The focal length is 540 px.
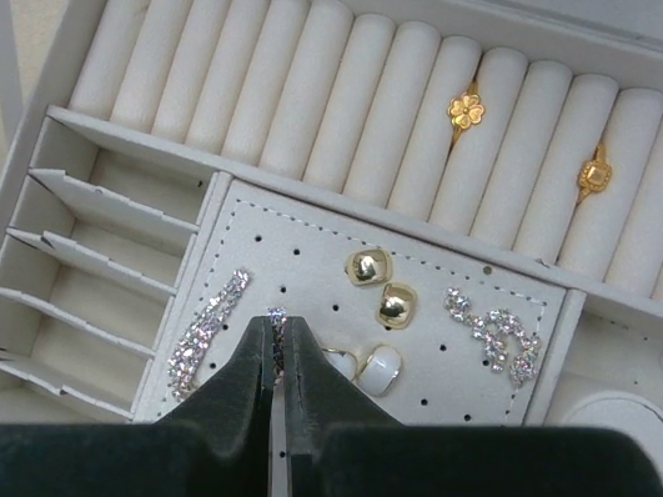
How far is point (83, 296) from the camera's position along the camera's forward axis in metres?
0.195

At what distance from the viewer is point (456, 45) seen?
0.170m

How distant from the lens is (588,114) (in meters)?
0.165

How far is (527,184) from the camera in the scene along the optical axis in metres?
0.165

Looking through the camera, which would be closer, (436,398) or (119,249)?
(436,398)

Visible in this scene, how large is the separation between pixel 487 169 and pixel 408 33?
48mm

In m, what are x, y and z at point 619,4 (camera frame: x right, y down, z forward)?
(0.077, -0.066, 0.155)

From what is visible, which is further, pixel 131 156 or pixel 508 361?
pixel 131 156

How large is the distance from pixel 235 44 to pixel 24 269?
0.103 m

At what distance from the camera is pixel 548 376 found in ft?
0.493

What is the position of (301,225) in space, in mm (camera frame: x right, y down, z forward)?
(-9, -7, 162)

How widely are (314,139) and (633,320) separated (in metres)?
0.110

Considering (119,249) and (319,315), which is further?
(119,249)

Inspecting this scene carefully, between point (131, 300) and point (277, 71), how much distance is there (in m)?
0.096

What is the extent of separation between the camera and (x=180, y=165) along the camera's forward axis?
0.552 feet

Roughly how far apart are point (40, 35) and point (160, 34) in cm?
12.1

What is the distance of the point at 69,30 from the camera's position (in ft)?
0.552

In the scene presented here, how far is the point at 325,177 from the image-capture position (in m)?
0.168

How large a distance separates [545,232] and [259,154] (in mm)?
88

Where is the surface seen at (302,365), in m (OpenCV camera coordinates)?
(-0.006, 0.022, 0.103)

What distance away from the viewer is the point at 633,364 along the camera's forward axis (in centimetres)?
18.3
